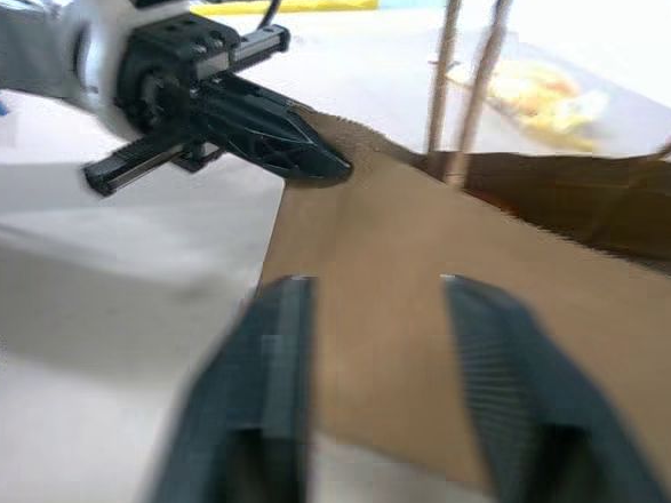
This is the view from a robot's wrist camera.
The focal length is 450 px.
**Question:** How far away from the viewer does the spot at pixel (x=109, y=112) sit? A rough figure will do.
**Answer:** Around 20 cm.

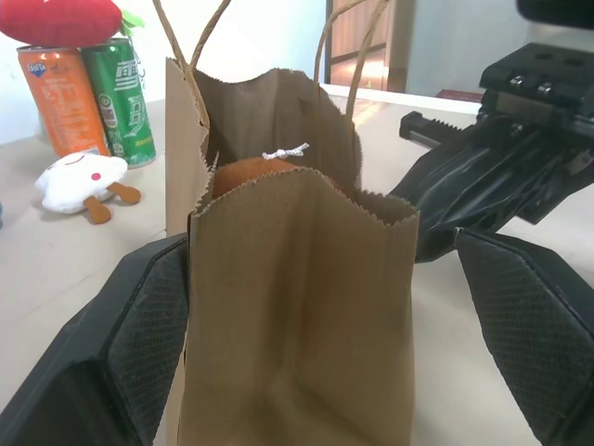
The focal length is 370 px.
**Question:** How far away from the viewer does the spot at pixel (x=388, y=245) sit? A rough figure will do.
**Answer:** Around 10 cm.

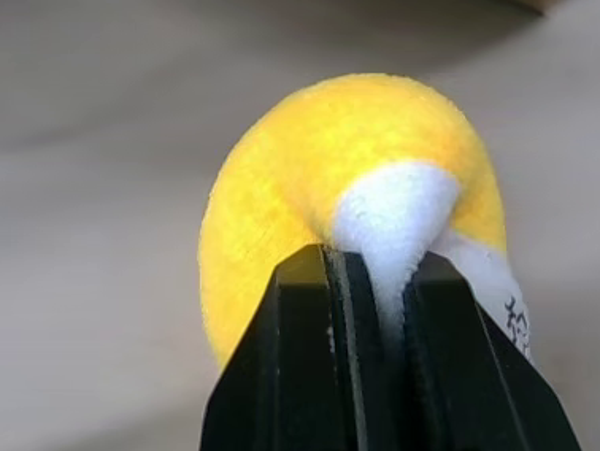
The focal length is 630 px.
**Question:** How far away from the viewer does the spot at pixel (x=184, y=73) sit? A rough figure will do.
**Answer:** Around 18 cm.

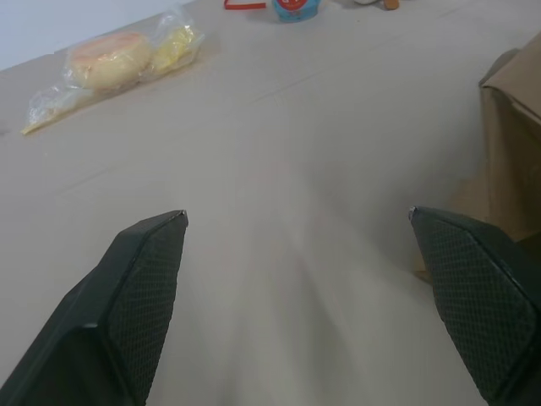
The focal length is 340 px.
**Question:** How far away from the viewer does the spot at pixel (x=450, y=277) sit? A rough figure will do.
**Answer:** Around 8 cm.

